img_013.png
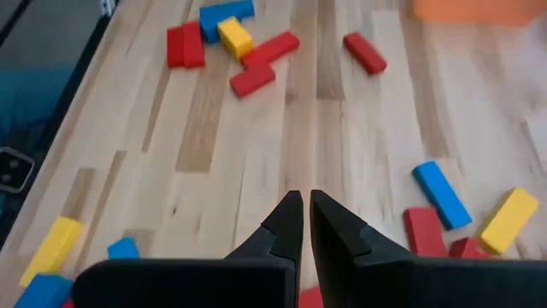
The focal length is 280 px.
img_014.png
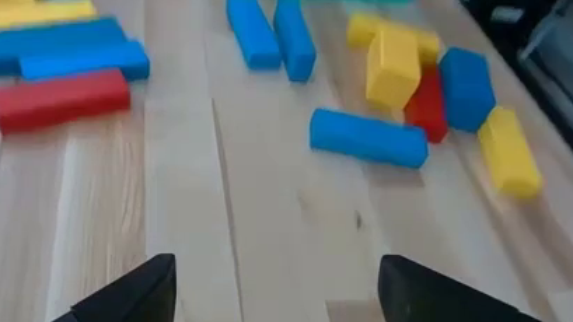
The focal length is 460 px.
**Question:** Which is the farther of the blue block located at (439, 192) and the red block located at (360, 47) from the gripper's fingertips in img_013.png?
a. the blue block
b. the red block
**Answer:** b

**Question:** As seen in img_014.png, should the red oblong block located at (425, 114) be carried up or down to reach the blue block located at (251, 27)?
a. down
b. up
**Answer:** b

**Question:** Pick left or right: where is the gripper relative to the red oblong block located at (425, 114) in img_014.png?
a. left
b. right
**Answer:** a

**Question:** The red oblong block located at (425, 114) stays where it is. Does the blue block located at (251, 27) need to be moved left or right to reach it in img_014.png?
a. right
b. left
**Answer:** a

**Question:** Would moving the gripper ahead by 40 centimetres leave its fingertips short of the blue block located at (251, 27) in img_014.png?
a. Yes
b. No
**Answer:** b

